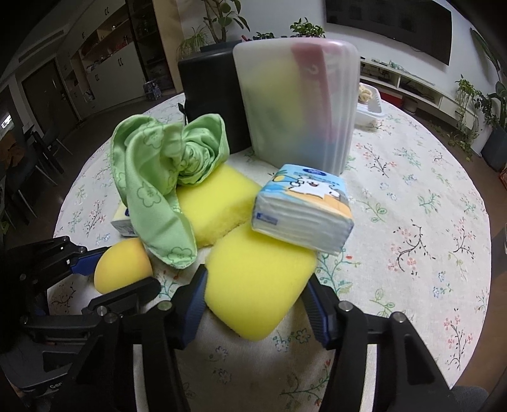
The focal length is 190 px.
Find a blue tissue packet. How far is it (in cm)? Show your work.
Position in the image: (304, 215)
Opposite edges: (258, 192), (353, 221)
Size in pixels = sqrt((353 - 258)^2 + (221 - 192)^2) = 99 px
Real size: about 5.1 cm
Depth = focal length * real size / size in pixels = 190 * 5.1 / 99 = 9.8 cm
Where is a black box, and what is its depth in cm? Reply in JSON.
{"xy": [209, 95], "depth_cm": 15.7}
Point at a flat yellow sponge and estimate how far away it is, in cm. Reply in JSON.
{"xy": [257, 285], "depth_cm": 9.6}
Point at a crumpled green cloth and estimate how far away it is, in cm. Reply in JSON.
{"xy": [152, 177], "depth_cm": 9.6}
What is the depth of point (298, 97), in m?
0.121
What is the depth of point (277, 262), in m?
0.102
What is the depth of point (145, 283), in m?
0.107
